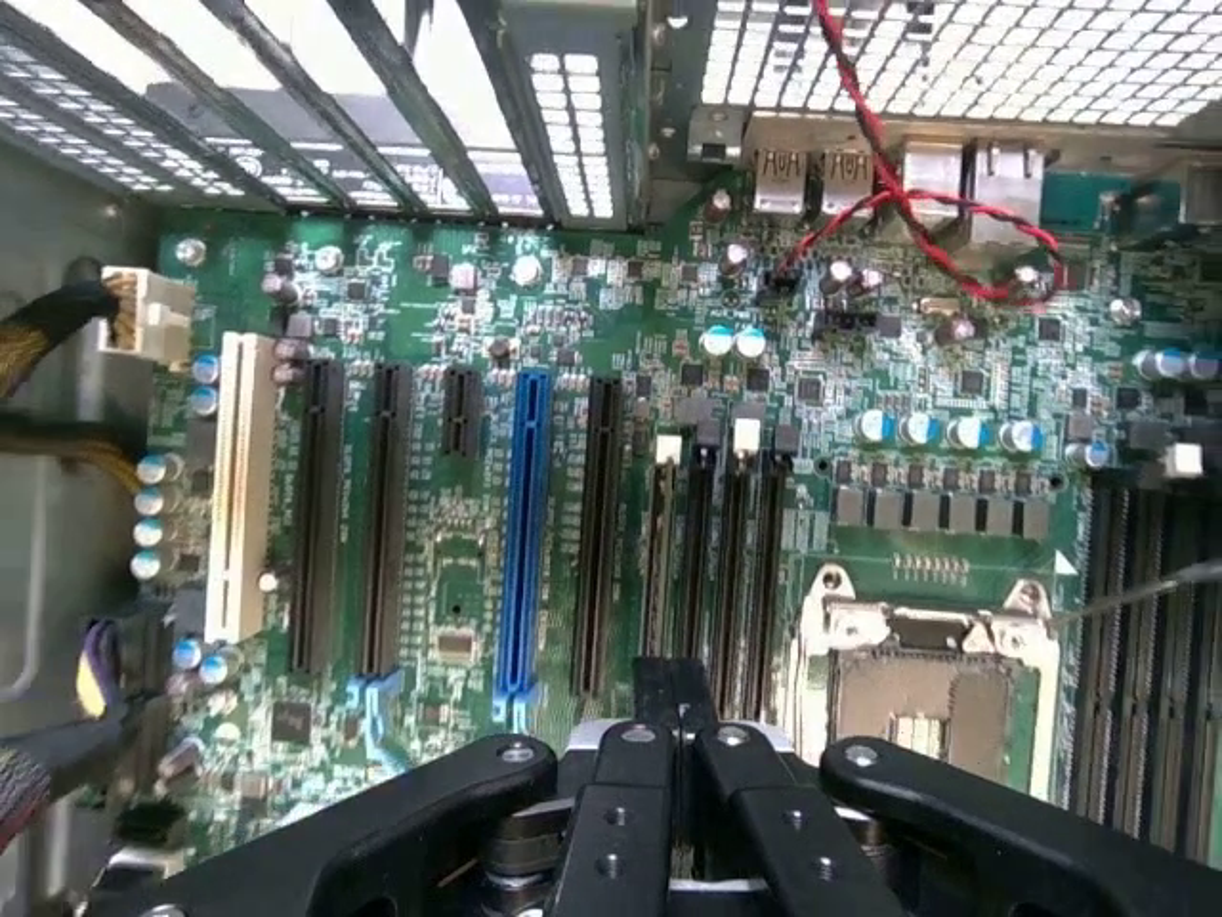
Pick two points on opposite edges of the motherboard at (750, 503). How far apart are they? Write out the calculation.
Actual size ~ 27.4 cm
Edge pixels: (136, 538), (1091, 484)
Apparent size = sqrt((1091 - 136)**2 + (538 - 484)**2) = 957 px
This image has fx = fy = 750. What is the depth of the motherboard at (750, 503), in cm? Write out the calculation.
Distance = focal length * actual size / apparent size = 750 * 27.4 / 957 = 21.5 cm
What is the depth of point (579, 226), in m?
0.215
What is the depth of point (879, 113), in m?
0.178
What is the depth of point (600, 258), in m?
0.218
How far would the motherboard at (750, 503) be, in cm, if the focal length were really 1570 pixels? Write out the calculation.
Distance = focal length * actual size / apparent size = 1570 * 27.4 / 957 = 45.0 cm
